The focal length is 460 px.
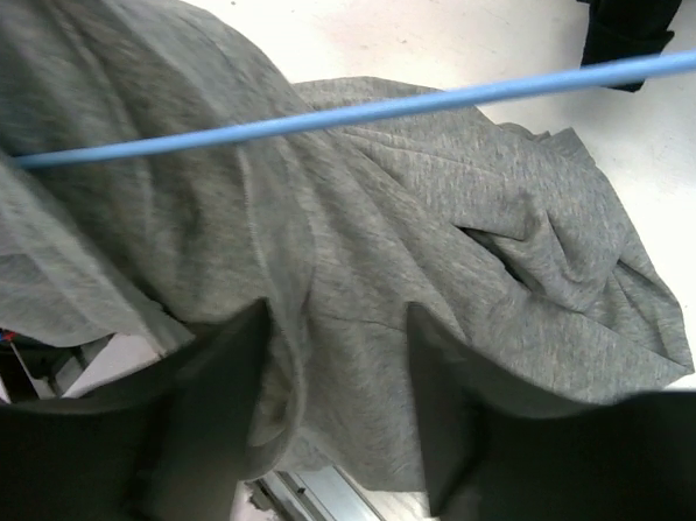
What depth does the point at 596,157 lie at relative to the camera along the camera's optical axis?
0.262 meters

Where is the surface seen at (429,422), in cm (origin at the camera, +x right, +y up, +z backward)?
(1.7, -3.5, -9.7)

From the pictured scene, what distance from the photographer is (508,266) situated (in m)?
0.206

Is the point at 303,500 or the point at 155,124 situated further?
the point at 303,500

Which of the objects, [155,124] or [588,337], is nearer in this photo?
[155,124]

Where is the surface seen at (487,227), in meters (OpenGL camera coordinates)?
(0.062, 0.014, -0.200)

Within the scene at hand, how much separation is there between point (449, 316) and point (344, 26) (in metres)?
0.292

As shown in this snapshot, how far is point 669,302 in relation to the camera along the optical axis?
21.9cm

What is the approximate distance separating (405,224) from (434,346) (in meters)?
0.088

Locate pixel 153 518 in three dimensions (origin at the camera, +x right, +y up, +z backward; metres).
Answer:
(-0.029, -0.039, -0.068)

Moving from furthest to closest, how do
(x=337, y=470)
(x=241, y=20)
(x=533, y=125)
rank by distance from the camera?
(x=241, y=20) → (x=533, y=125) → (x=337, y=470)

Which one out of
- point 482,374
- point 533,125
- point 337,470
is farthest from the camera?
point 533,125

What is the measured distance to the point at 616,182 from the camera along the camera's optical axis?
254mm

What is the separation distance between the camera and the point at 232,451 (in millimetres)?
102

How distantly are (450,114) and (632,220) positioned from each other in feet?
0.374

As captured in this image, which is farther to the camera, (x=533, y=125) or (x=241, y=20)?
(x=241, y=20)

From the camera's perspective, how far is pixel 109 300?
13.2cm

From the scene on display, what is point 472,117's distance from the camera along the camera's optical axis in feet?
0.800

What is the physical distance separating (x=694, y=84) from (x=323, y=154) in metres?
0.241

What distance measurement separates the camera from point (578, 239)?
0.209 meters

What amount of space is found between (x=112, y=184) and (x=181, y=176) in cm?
1.9

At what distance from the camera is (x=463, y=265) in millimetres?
184
